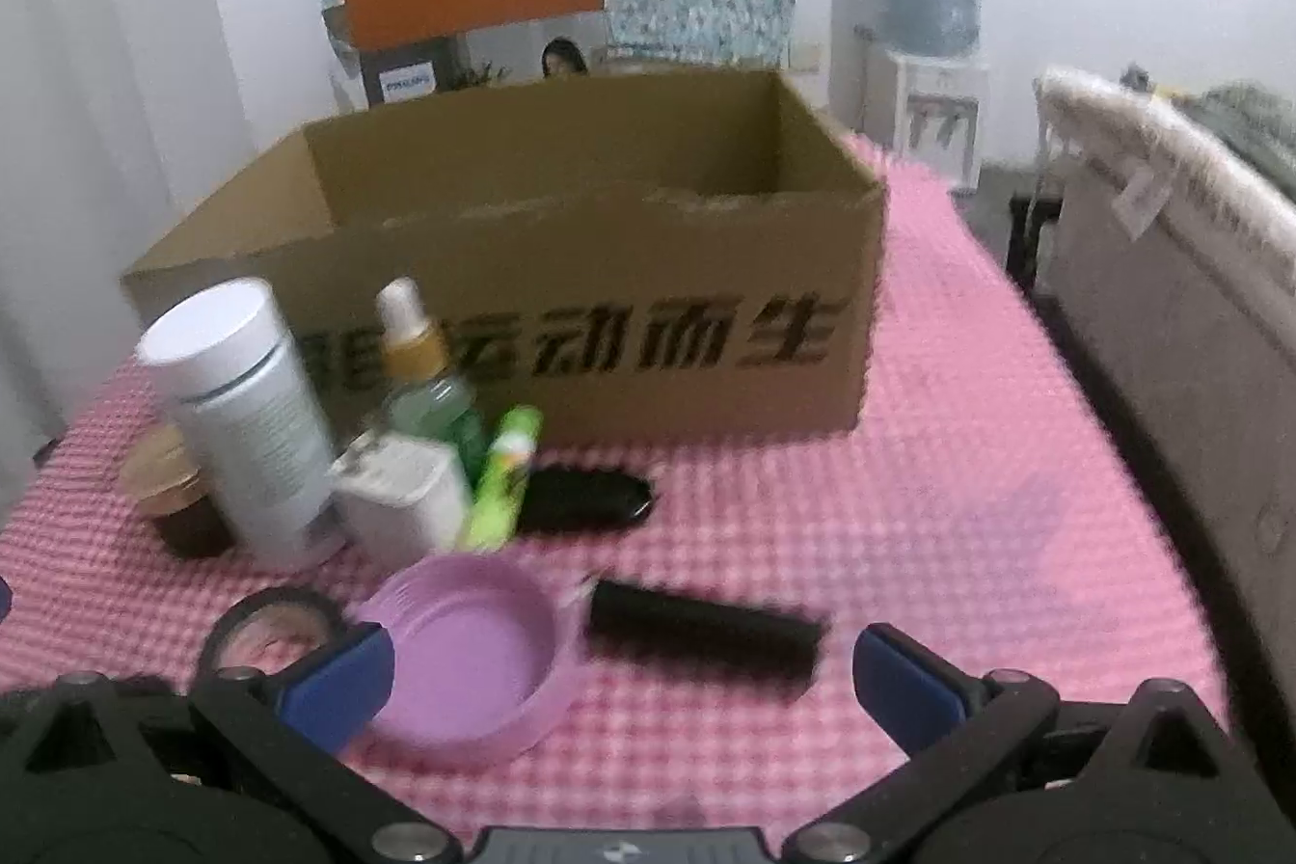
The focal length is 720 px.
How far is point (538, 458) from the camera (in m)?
0.320
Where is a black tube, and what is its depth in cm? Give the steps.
Pixel: (704, 631)
Edges: (588, 612), (819, 652)
Apparent span = sqrt((819 - 588)**2 + (652 - 612)**2) = 234 px
Actual span ~ 7.9 cm
Depth = focal length * actual span / apparent span = 720 * 7.9 / 234 = 24.3 cm
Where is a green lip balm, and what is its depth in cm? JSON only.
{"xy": [506, 476], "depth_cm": 27.1}
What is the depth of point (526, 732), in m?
0.211
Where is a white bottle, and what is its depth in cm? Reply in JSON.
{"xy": [251, 423], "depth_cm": 23.2}
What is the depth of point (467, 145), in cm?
41.7
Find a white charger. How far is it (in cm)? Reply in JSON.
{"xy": [410, 491], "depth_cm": 23.9}
